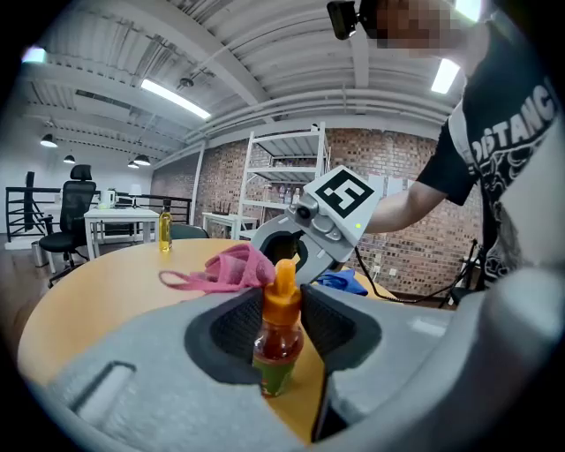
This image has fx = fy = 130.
<question>Determine whether pixel (218, 198) is located at a distance greater than 200 cm from the camera. Yes or no?</question>
<answer>yes</answer>
<question>As seen in the photo, which lies farther from the camera: pixel (221, 207) or pixel (378, 270)?</question>
<answer>pixel (221, 207)</answer>
<question>Let me know the depth of pixel (252, 195).</question>
<answer>242 cm</answer>
<question>Estimate the extra distance from the camera to pixel (239, 141) compared with pixel (316, 223).</question>
<answer>238 cm</answer>
<question>At what distance from the camera does pixel (214, 124) appear?</question>
<answer>220 cm</answer>
<question>How far is pixel (214, 124) located from pixel (218, 198)?</question>
<answer>159 cm</answer>
<question>So how far is pixel (221, 207) from pixel (316, 223)?</question>
<answer>294 cm</answer>
